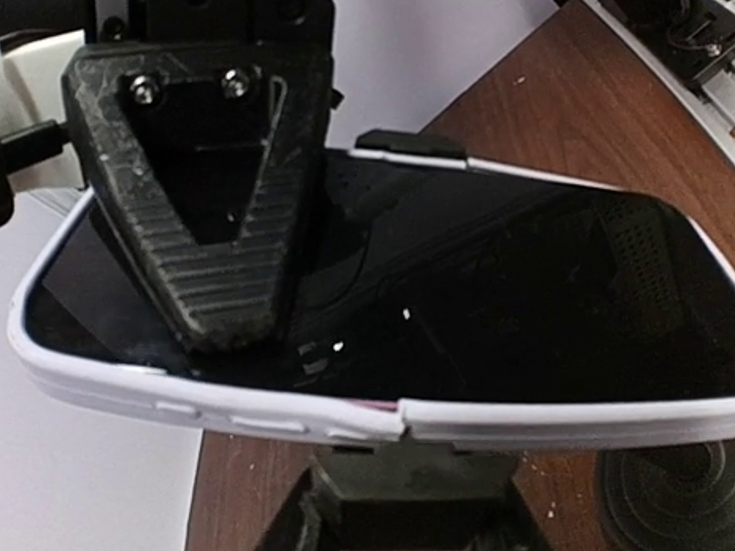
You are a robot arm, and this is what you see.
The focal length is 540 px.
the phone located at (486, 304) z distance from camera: 9cm.
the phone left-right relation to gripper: Right.
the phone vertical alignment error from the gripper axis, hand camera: 3cm up.
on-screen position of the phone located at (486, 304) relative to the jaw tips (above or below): Above.
